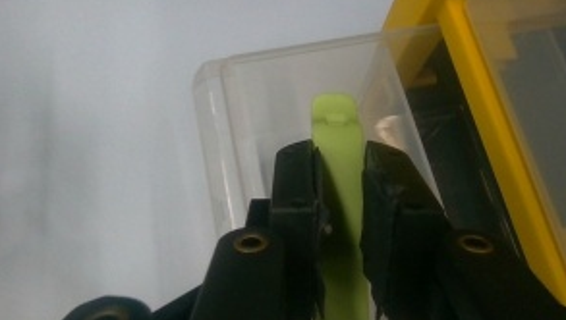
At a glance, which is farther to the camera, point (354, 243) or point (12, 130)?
point (12, 130)

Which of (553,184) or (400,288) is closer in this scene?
(400,288)

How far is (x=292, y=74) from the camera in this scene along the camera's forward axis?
0.168 metres

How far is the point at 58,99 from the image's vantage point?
263 mm

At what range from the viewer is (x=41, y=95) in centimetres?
26.4

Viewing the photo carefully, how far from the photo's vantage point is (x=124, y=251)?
0.234m

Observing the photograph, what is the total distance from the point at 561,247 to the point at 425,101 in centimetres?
12.2

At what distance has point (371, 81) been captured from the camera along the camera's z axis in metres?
0.176

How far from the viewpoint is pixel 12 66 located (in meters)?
0.270

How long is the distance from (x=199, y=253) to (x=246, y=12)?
6.57 inches

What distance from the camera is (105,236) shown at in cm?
23.6

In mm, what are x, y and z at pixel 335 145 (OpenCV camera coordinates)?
(12, -3, 93)

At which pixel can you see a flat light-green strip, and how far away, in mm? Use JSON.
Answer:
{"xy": [340, 164], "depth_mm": 91}

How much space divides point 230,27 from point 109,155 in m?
0.116

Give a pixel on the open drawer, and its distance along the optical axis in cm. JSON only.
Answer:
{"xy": [275, 99], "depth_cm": 17.0}

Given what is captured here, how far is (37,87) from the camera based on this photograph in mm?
265

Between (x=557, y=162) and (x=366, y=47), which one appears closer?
(x=557, y=162)

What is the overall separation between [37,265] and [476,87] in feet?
0.760

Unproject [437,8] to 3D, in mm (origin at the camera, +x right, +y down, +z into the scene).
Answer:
(60, -58, 159)
